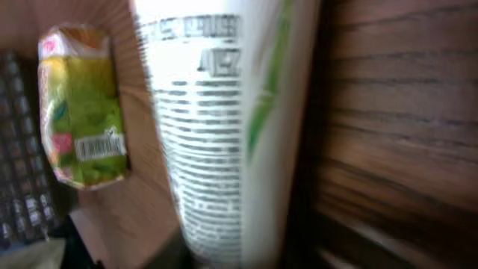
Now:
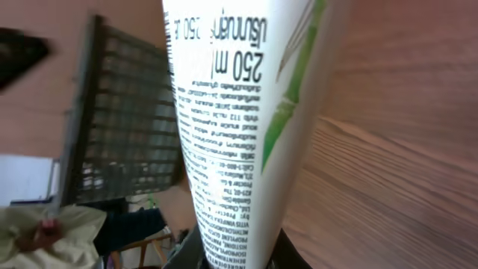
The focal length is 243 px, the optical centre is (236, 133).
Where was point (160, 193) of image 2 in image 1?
[74, 219]
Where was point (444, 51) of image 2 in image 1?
out of view
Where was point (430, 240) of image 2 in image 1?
out of view
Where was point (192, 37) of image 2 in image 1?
moved
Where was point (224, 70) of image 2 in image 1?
moved
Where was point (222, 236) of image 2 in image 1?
moved
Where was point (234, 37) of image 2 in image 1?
moved
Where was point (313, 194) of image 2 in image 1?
[154, 215]
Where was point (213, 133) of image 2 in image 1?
moved
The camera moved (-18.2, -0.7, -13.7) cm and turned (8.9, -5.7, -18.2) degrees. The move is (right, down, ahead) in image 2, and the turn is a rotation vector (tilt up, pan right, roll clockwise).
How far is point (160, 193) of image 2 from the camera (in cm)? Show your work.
Match in image 1: (74, 219)
Lens distortion: small
Without the rotation = (74, 219) rotated by (-8.9, 5.7, 18.2) degrees = (76, 204)
Parallax in x = 76 - 160 = -84 px
Pixels from centre = 76 - 236 = -160 px
Depth = (focal length * move right - pixels from centre * move ahead) / parallax = (243 * (-18.2) - (-160) * (-13.7)) / (-84) = (-4422.6 - 2192) / (-84) = -6614.6 / (-84) = 78.7 cm
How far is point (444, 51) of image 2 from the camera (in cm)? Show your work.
Match in image 1: out of view, so can't triangulate
Estimated depth: about 24.6 cm
